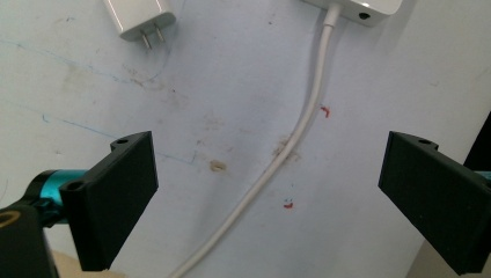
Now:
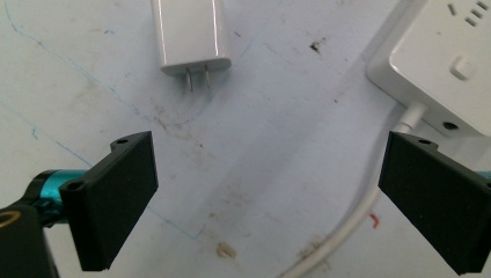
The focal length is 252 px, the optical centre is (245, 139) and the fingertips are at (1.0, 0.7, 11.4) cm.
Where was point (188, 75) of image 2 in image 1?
[143, 36]
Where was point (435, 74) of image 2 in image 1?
out of view
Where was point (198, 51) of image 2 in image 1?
[144, 13]
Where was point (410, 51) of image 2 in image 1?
out of view
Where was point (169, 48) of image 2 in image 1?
[120, 16]
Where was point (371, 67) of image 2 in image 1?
out of view
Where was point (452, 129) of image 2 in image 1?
[366, 18]
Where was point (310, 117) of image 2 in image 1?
[253, 42]
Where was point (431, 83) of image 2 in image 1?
out of view
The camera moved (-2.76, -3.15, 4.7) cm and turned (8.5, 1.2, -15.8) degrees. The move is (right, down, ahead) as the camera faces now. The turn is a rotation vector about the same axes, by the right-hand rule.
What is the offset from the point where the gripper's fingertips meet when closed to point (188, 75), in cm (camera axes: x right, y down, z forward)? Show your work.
Same point in image 1: (143, 36)
Lens distortion: small, but there's too little parallax to triangulate reliably
Depth: about 17.4 cm
Right of the camera = (x - centre x) * depth / focal length = (188 - 245) * 17.4 / 252 = -3.9 cm
Down from the camera = (y - centre y) * depth / focal length = (75 - 139) * 17.4 / 252 = -4.4 cm
From the fingertips = (right, down, depth) - fingertips = (-3.9, -4.4, 17.4) - (1.0, 0.7, 11.4) = (-4.9, -5.1, 6.0) cm
Between the fingers? no
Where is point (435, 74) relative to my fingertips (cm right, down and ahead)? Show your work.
Same point in image 1: out of view, so can't triangulate
Depth: about 15.7 cm
Right of the camera: about 12.0 cm
Down from the camera: about -4.1 cm
From the fingertips = (right, down, depth) - fingertips = (12.0, -4.1, 15.7) - (1.0, 0.7, 11.4) = (11.0, -4.8, 4.3) cm
Between the fingers? no
